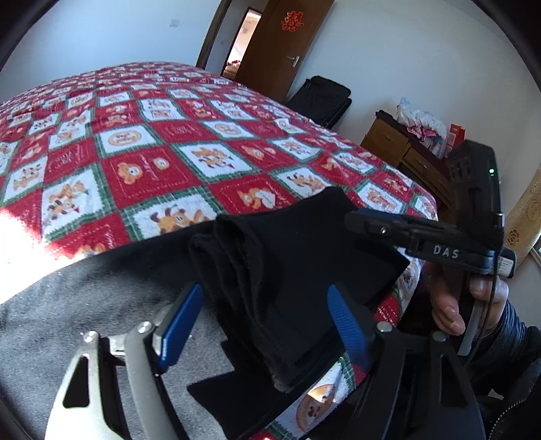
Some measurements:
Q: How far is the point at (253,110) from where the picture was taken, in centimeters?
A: 50.6 centimeters.
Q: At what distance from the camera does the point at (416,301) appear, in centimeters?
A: 23.3 centimeters.
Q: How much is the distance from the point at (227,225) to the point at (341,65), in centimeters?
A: 240.7 centimeters.
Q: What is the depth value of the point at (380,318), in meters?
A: 0.179 meters.
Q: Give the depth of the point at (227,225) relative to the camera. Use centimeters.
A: 16.1 centimeters.
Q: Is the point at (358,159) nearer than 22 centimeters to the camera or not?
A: No.
